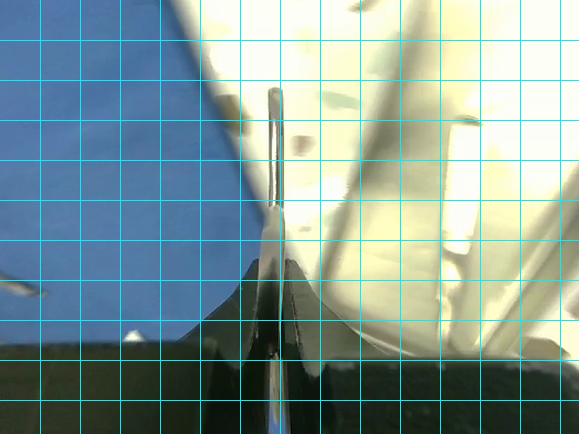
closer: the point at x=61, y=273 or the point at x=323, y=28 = point at x=323, y=28
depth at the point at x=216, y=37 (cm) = 18.8
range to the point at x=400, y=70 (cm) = 17.1
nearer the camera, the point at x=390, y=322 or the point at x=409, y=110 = point at x=409, y=110
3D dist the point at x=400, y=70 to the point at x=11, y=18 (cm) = 19.0
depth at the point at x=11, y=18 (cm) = 20.9
